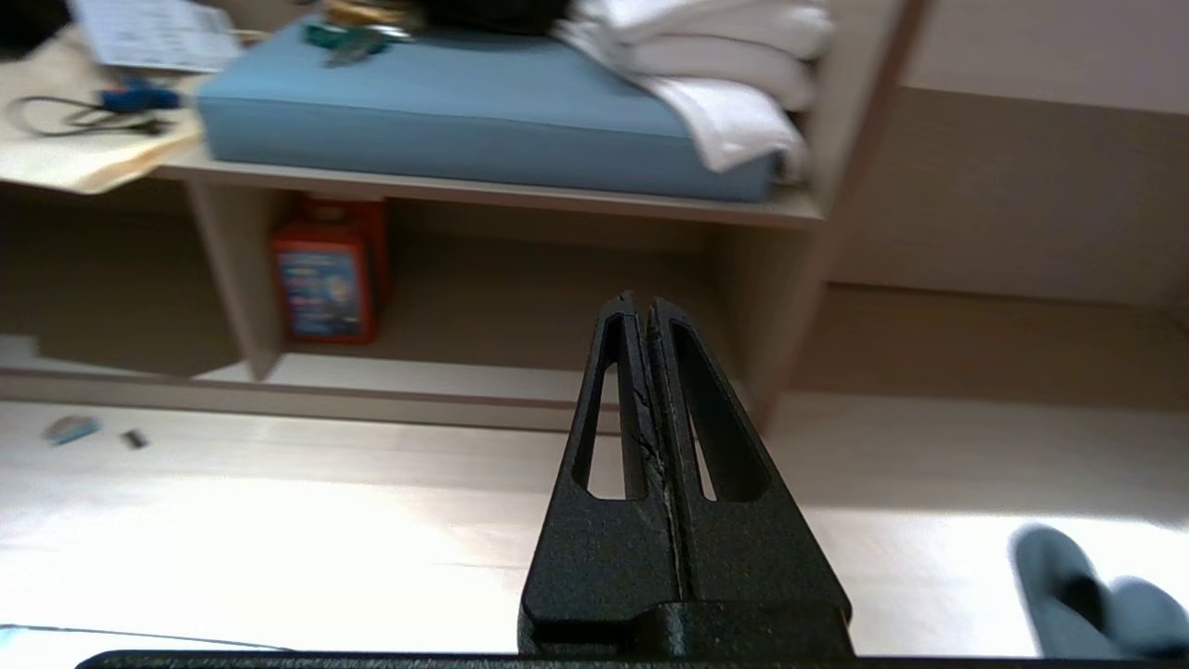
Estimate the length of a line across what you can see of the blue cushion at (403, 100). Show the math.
Real size ≈ 56.7 cm
Endpoints: (205, 85), (681, 122)
Size in pixels = √((681 - 205)² + (122 - 85)²) = 477 px
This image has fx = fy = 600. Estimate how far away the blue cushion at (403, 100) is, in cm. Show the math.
Depth = focal length × real size / size in pixels = 600 × 56.7 / 477 = 71.3 cm
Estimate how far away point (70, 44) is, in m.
0.853
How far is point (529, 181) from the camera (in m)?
0.750
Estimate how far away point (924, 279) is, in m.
1.437
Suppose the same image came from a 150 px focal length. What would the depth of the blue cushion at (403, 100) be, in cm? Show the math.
Depth = focal length × real size / size in pixels = 150 × 56.7 / 477 = 17.8 cm
